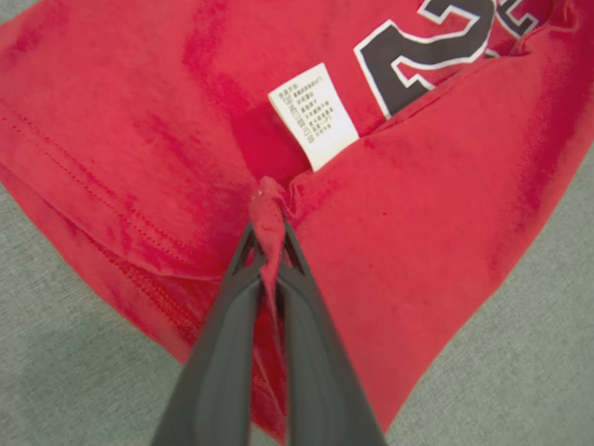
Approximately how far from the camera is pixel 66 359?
0.10 m

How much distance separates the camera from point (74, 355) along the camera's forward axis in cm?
10.3

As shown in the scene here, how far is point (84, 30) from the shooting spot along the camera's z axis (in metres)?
0.11

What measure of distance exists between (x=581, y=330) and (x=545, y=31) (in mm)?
161

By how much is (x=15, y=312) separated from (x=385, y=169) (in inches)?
6.05

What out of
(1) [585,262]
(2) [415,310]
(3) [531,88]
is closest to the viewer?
(2) [415,310]

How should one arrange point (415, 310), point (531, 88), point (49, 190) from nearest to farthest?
point (49, 190) < point (415, 310) < point (531, 88)

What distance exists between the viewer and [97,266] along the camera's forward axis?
0.351 ft

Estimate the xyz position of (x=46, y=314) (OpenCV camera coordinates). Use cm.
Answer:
(-9.3, 3.5, 10.1)

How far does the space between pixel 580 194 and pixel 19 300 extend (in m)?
0.28

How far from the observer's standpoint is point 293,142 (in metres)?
0.13

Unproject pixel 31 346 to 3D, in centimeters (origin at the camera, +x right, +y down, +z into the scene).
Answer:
(-9.7, 4.6, 9.9)

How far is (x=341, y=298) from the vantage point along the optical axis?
4.77 inches

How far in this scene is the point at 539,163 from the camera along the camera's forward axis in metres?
0.15

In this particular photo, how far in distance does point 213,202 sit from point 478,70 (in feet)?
0.45

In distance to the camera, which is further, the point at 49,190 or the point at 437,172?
the point at 437,172

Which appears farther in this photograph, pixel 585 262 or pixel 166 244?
pixel 585 262

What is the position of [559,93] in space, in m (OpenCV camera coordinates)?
(0.126, -0.062, 0.155)

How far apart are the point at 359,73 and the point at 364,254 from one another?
8.3cm

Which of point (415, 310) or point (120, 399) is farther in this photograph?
point (415, 310)

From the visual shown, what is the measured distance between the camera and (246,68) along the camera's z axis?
0.13 meters

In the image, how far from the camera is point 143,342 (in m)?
0.11

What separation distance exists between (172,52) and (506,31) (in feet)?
0.56
